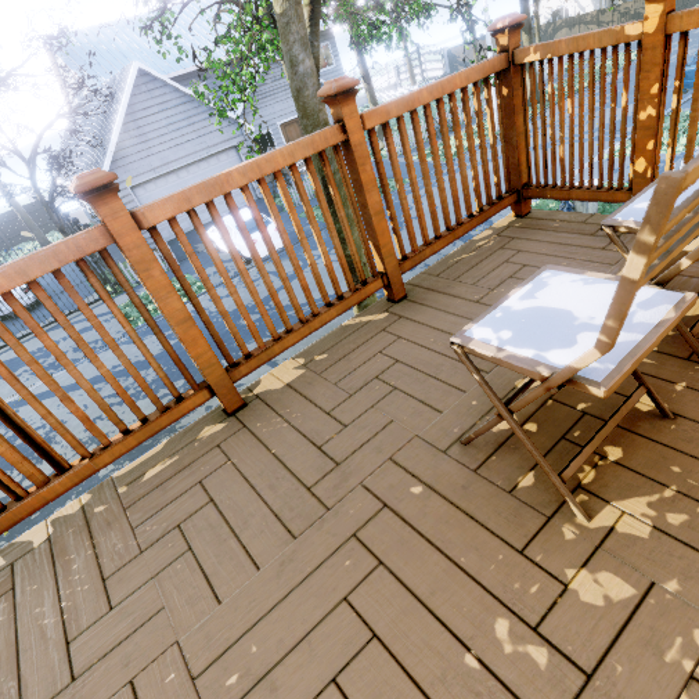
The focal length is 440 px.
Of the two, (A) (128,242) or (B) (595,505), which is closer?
(B) (595,505)

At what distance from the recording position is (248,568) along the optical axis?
142 centimetres

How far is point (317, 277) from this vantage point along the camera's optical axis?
2254 millimetres

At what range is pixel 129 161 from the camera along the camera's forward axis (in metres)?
19.0

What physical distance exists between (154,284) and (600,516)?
1753mm

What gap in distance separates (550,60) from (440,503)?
241 centimetres

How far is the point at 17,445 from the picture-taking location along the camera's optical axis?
36.6 feet

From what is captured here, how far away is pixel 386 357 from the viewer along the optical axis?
215 cm

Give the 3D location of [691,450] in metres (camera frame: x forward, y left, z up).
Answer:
(1.25, -1.04, -0.31)

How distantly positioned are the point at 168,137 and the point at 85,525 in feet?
68.9

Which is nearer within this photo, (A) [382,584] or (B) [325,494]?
(A) [382,584]

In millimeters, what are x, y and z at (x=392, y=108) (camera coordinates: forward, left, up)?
(2206, -216, 1152)

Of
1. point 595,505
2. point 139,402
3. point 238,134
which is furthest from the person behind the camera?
point 238,134

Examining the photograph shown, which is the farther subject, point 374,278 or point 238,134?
point 238,134

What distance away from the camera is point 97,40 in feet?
87.7

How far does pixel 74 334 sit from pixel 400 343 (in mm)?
1361

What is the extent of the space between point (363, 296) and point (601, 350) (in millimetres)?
1651

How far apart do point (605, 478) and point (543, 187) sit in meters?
2.14

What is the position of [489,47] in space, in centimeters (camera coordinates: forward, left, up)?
(1024, -320, 677)

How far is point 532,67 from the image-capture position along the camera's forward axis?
250cm

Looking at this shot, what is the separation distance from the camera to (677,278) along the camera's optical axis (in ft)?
6.36

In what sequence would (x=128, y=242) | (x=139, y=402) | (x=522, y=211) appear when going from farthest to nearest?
(x=139, y=402) > (x=522, y=211) > (x=128, y=242)

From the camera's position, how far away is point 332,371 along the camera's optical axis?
2.20 meters
